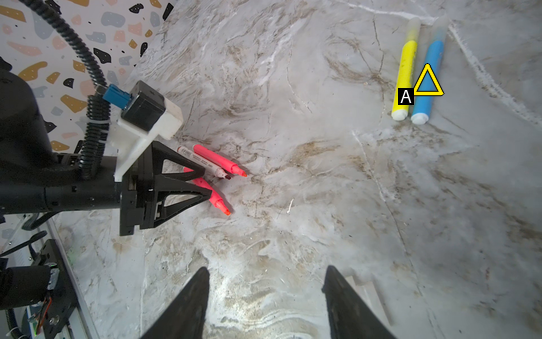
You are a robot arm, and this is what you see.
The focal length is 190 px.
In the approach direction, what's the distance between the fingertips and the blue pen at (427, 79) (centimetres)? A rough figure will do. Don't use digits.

seventeen centimetres

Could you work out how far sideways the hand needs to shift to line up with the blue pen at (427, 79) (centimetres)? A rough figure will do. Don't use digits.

right eighteen centimetres

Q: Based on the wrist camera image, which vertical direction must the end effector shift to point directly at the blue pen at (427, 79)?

up

